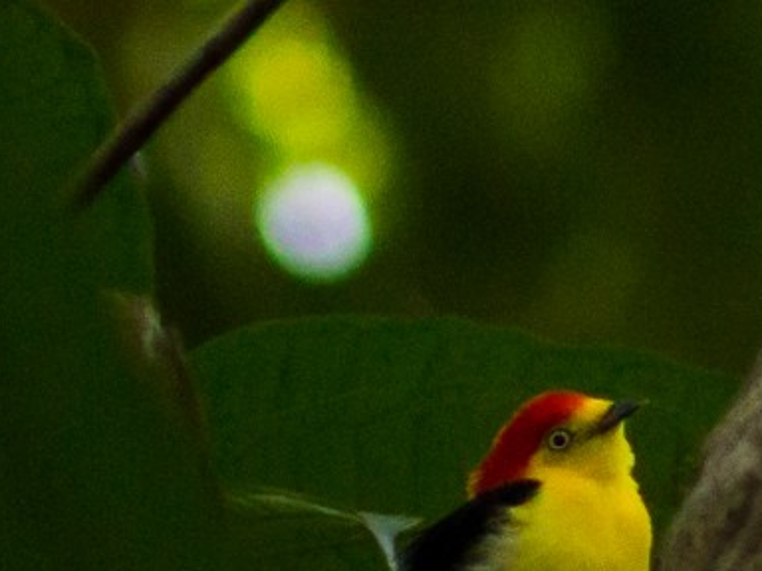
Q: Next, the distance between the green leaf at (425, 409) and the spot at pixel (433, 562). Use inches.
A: 14.5 inches
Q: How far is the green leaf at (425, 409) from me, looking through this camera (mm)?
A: 655 millimetres
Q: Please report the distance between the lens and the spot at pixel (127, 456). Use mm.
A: 398 millimetres
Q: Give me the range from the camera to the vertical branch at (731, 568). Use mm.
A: 587 millimetres
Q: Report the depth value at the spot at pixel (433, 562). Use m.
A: 1.022 metres
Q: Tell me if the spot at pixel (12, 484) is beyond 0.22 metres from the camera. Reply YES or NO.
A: YES
